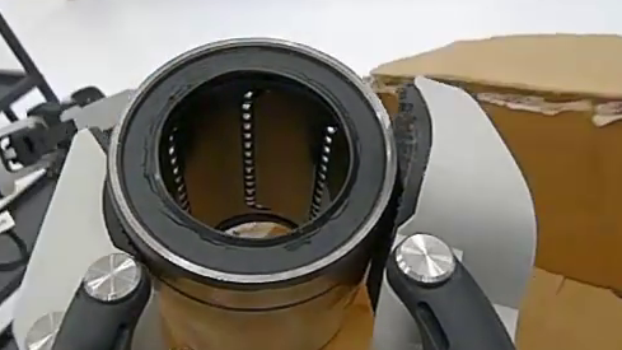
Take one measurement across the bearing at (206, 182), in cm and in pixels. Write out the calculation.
Physical size ≈ 4.7 cm
Edges: (112, 139), (370, 256)
Size in pixels = √((370 - 112)² + (256 - 139)²) = 283 px
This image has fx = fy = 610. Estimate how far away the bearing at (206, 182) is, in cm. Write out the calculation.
Depth = focal length · physical size / size in pixels = 610 · 4.7 / 283 = 10.1 cm
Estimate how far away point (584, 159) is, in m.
0.347
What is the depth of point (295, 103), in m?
0.117
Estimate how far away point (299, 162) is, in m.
0.128
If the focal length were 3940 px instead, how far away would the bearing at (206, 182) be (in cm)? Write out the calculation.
Depth = focal length · physical size / size in pixels = 3940 · 4.7 / 283 = 65.4 cm
